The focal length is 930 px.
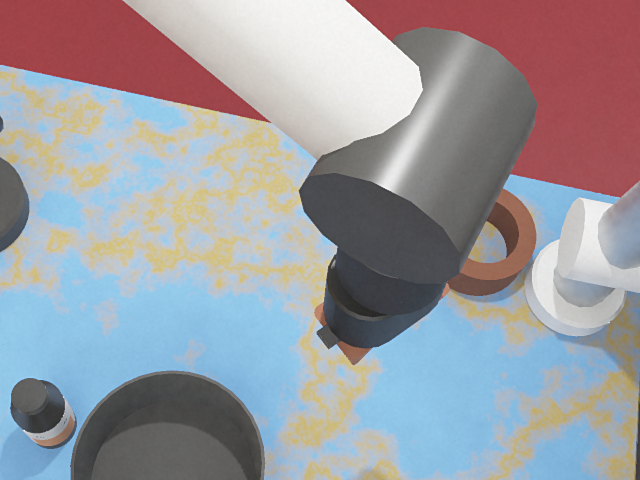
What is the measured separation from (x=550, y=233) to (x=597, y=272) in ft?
0.57

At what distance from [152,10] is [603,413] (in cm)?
72.7

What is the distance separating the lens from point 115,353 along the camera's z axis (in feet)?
3.11

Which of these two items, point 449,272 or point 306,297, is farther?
point 306,297

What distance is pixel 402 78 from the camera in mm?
434

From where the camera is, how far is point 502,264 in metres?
0.97

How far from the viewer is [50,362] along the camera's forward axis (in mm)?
939

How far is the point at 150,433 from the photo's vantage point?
3.004 ft

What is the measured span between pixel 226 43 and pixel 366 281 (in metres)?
0.18

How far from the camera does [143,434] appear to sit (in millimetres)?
915

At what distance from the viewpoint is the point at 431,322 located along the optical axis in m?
0.99

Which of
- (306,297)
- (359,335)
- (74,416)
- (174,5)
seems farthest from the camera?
(306,297)

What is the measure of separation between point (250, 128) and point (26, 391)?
0.41 m

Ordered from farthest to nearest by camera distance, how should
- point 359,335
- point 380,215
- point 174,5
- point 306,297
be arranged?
point 306,297, point 359,335, point 380,215, point 174,5

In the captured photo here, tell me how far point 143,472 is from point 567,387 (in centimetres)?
44.5

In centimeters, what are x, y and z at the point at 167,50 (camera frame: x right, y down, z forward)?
(-36.0, -44.8, 219.1)

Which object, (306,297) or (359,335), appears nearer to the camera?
(359,335)

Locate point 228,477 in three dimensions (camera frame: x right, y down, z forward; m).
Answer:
(-0.089, 0.232, 0.905)

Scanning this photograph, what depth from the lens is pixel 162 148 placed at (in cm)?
104.8

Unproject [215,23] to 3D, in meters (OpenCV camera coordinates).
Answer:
(-0.046, -0.096, 0.409)

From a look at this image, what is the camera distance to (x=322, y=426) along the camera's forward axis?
93.8 centimetres

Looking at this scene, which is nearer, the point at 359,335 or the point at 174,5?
the point at 174,5

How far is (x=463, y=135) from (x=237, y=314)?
57.9 cm
